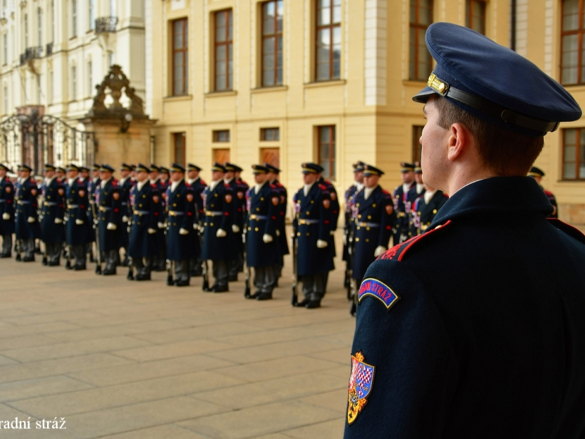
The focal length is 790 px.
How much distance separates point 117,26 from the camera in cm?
3389

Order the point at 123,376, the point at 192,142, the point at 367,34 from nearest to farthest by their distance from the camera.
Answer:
the point at 123,376 → the point at 367,34 → the point at 192,142

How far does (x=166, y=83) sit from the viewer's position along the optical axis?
2922 centimetres

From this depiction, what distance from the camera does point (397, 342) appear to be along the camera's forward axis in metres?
1.57

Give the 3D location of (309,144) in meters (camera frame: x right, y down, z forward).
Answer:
(0.52, -2.30, 24.25)

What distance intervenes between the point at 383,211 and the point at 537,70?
863cm

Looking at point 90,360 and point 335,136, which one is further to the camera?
point 335,136

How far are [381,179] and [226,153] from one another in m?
6.85

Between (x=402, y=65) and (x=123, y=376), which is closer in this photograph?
(x=123, y=376)

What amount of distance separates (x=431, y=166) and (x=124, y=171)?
48.9ft

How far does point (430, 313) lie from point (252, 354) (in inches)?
250

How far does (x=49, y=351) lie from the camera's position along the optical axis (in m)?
7.87

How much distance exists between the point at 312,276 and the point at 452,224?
9509mm

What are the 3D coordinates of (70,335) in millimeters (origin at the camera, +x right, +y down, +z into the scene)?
(-2443, 1272, 8721)

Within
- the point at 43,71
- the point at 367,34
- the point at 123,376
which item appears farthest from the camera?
the point at 43,71

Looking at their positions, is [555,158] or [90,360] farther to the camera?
[555,158]

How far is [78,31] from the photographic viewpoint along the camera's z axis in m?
39.7

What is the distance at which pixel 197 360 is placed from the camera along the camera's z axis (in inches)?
295

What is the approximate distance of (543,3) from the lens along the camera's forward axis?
24424mm

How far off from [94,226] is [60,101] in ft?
92.4

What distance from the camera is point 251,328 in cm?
919

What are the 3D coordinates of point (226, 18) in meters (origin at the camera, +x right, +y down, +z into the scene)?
(-2.25, -6.90, 27.23)

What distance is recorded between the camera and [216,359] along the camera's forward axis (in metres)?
7.53
